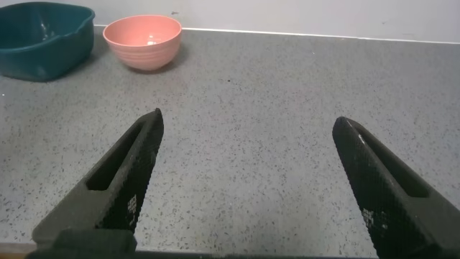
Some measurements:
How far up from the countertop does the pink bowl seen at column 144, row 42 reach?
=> 2.8 inches
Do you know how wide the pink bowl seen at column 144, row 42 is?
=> 4.9 inches
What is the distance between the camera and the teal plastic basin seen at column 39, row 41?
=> 20.9 inches
